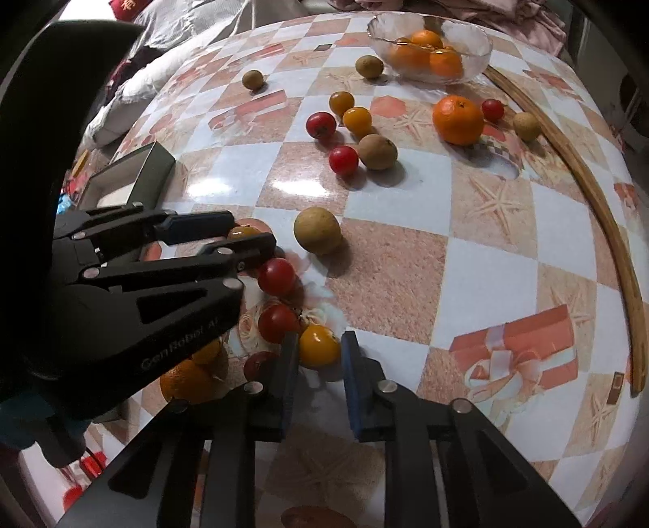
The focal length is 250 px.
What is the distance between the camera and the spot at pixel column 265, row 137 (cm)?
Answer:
about 18.8 cm
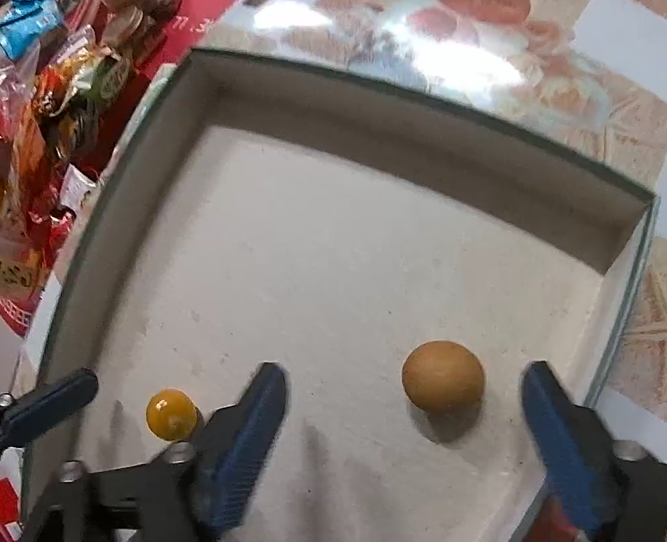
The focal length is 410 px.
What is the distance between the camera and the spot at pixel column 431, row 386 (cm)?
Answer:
about 11.8 cm
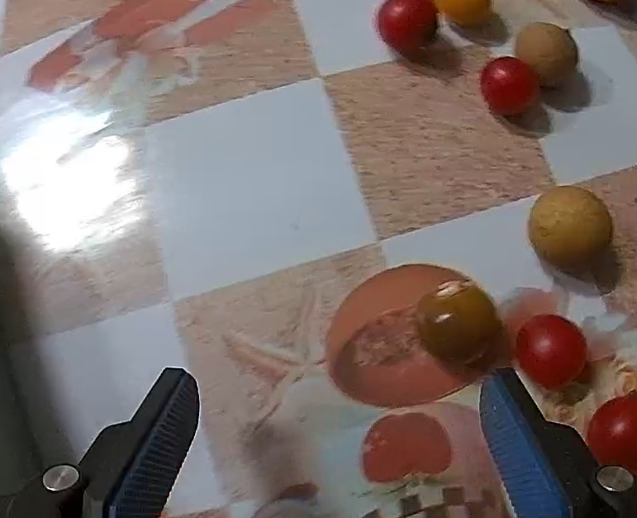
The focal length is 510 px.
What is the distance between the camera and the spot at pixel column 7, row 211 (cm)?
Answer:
about 16.1 cm
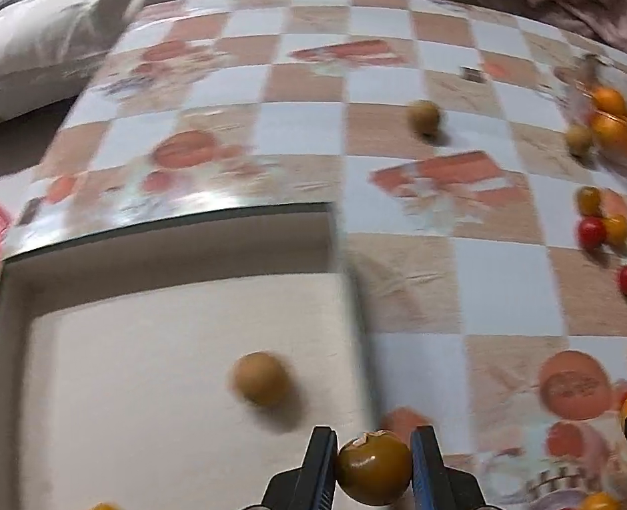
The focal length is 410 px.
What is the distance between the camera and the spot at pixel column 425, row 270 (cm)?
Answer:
about 22.6 cm
